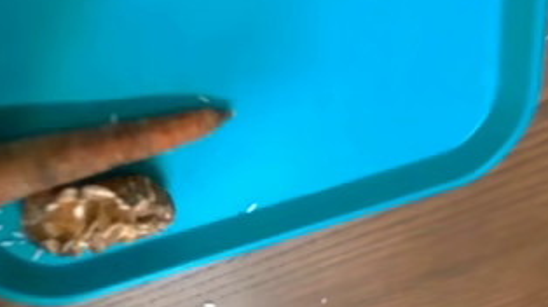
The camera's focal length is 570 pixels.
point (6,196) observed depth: 0.234 metres.
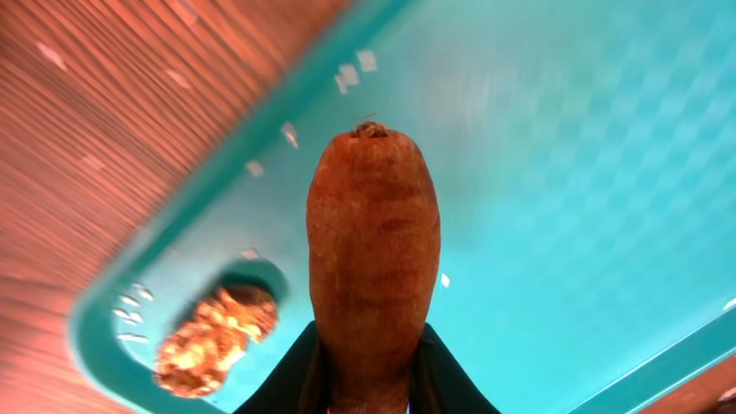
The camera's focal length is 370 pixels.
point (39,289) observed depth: 0.189 metres.
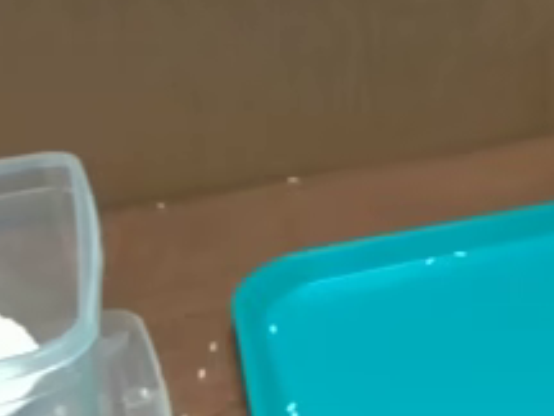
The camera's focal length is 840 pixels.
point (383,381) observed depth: 0.396 metres.
